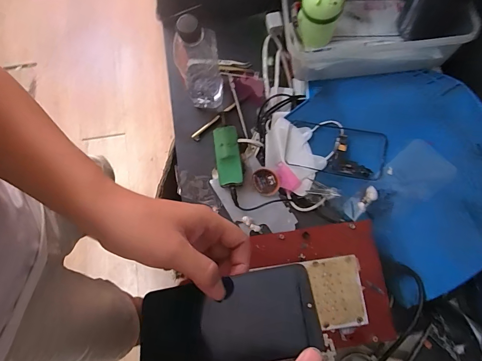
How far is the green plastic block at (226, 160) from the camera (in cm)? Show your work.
Opposite edges: (223, 126), (232, 185)
Physical span ≈ 10.0 cm
Apparent span = √((232 - 223)² + (185 - 126)²) = 60 px
Focal length ≈ 320 px
Depth = focal length × physical span / apparent span = 320 × 10.0 / 60 = 53.3 cm
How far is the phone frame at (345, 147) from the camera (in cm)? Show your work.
Opposite edges: (291, 123), (388, 144)
Physical span ≈ 15.5 cm
Apparent span = √((388 - 291)² + (144 - 123)²) = 99 px
Depth = focal length × physical span / apparent span = 320 × 15.5 / 99 = 50.1 cm
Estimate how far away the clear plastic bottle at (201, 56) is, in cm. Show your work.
Opposite edges: (188, 13), (204, 108)
Physical span ≈ 14.4 cm
Apparent span = √((204 - 188)² + (108 - 13)²) = 96 px
Depth = focal length × physical span / apparent span = 320 × 14.4 / 96 = 48.0 cm
